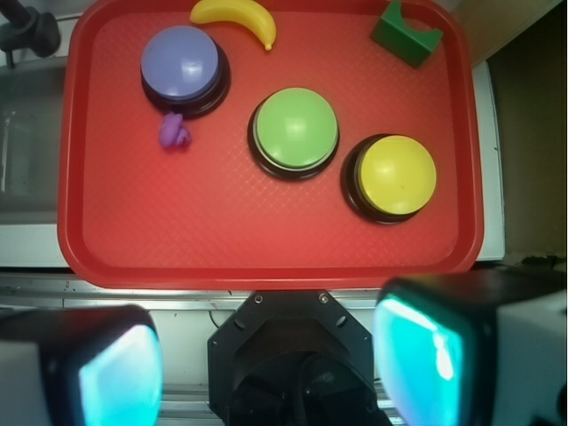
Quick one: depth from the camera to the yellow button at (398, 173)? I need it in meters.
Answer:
0.253
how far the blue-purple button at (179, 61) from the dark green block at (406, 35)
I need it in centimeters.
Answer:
21.7
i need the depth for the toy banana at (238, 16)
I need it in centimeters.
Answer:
27.8
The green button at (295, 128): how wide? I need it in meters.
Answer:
0.072
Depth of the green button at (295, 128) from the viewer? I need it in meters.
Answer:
0.254
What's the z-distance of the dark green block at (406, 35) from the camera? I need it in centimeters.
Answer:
27.1
